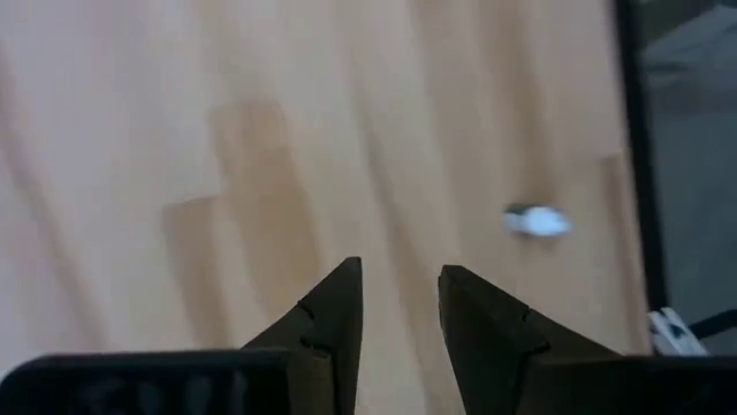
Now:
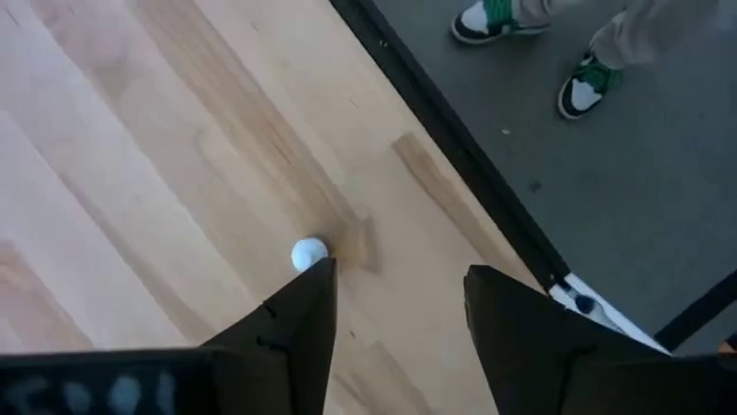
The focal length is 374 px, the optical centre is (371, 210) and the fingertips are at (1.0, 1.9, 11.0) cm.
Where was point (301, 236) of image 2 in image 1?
[518, 202]
